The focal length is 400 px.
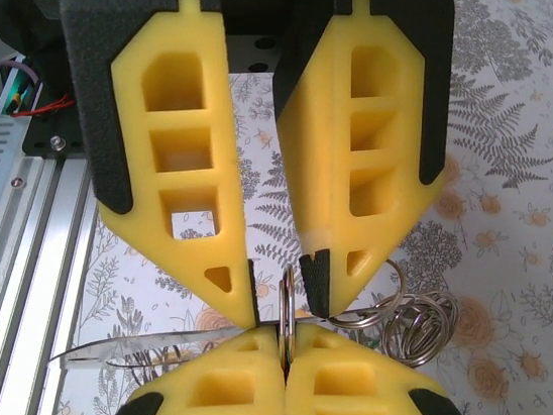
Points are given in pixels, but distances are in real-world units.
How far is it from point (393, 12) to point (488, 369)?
0.308 metres

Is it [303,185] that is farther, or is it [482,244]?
[482,244]

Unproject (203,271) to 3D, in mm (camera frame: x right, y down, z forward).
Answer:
(-14, 12, 78)

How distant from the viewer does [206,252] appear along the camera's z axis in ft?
0.254

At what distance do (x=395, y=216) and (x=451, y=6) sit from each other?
0.045 metres

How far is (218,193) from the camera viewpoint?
75mm

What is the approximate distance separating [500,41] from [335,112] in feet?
1.659

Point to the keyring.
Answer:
[286,310]

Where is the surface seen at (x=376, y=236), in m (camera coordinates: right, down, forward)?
(0.022, 0.006, 0.086)

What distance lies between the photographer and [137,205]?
74 millimetres

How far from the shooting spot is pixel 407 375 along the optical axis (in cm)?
6.8

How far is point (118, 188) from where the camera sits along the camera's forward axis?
0.072 m

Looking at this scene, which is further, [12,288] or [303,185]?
[12,288]

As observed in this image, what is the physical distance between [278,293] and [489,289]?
17.7 centimetres

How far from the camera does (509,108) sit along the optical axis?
42.1 centimetres

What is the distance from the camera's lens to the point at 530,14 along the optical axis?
1.629 ft

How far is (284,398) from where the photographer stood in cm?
6.3

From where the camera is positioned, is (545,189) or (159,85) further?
(545,189)
